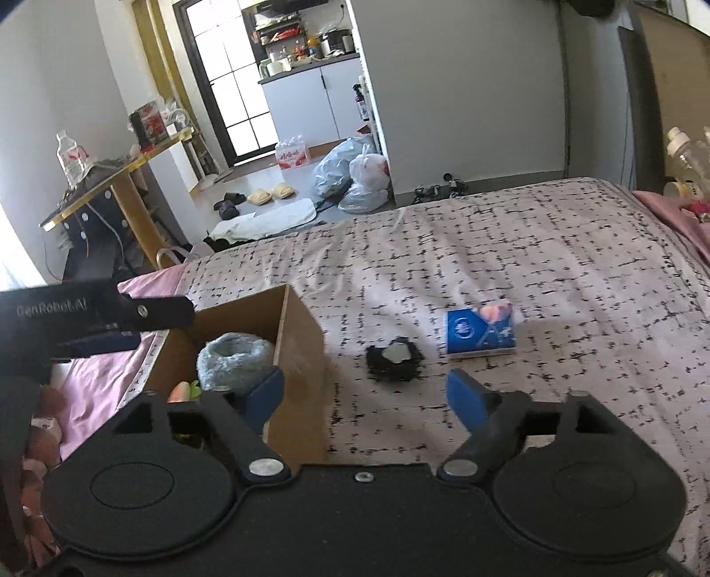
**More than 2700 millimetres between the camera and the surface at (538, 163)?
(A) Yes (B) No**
B

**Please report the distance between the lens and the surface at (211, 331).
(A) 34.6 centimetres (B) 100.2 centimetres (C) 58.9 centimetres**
A

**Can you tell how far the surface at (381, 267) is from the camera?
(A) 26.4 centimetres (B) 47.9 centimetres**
B

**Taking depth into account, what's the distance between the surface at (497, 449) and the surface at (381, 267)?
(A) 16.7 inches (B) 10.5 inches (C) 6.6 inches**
A

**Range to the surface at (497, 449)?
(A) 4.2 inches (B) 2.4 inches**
B

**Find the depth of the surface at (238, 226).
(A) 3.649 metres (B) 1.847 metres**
B

